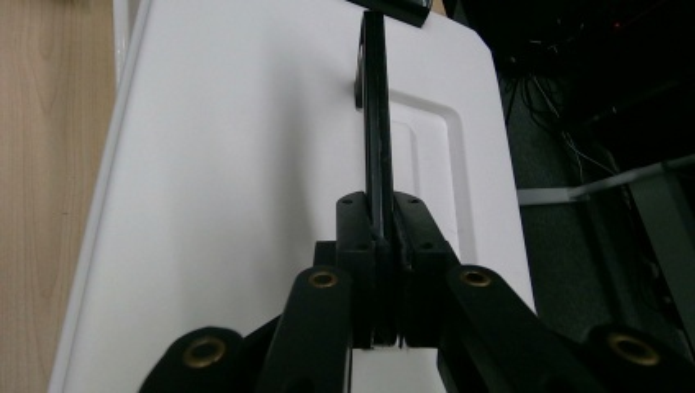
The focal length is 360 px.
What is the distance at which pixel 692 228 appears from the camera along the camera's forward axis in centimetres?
120.4

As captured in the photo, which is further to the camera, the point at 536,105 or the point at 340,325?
the point at 536,105

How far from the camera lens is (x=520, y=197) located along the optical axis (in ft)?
4.462

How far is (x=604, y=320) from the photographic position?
4.626 feet

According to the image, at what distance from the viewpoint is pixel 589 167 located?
62.76 inches

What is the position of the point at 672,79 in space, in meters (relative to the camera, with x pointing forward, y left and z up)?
(1.369, -1.259, 0.452)

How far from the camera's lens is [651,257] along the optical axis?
5.238ft

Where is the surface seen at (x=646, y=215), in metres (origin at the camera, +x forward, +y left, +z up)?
(1.282, -1.087, -0.070)

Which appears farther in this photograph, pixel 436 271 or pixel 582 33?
pixel 582 33

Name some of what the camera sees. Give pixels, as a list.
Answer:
- lid [238, 189]

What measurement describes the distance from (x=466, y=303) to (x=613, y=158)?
2004mm

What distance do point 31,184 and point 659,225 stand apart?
1677 mm

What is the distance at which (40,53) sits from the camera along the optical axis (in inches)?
11.25

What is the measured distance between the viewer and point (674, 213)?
1.213 meters

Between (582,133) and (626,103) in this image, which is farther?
(582,133)

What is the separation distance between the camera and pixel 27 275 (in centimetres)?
24.7

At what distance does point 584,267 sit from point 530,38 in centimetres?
94.3

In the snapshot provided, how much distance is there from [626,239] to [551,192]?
54.1cm
